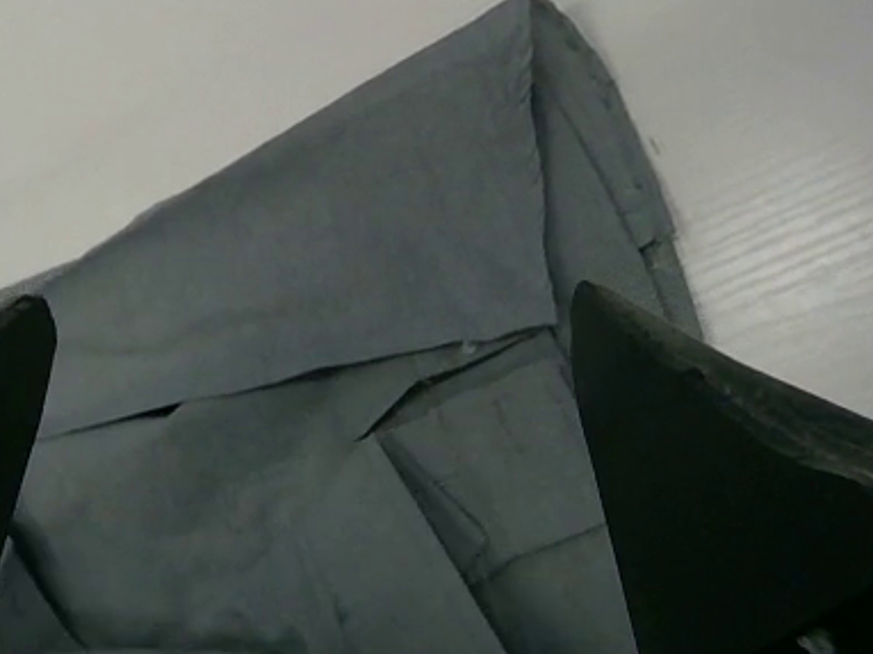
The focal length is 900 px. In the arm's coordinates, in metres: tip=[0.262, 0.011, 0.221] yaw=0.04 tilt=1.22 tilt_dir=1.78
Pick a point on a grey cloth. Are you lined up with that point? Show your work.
Grey cloth: at (313, 513)
Where the gripper would land if it went straight down: (554, 394)
Offset right in the picture ≈ -0.094 m
Offset up in the picture ≈ -0.039 m
Picture right, in the arm's axes = (cos(yaw), sin(yaw)) = (cos(0.04), sin(0.04)) = (0.999, 0.040)
Picture up, in the arm's axes = (-sin(yaw), cos(yaw)) = (-0.040, 0.999)
Move = offset right × picture right + offset up × picture up = -0.094 × (0.999, 0.040) + (-0.039) × (-0.040, 0.999) = (-0.092, -0.043) m
Target = tip + move = (0.262, 0.011) + (-0.092, -0.043) = (0.170, -0.032) m
Distance to move = √((-0.092)² + (-0.043)²) = 0.102 m
Lined up (within 0.02 m)? 0.102 ≥ 0.02, so no
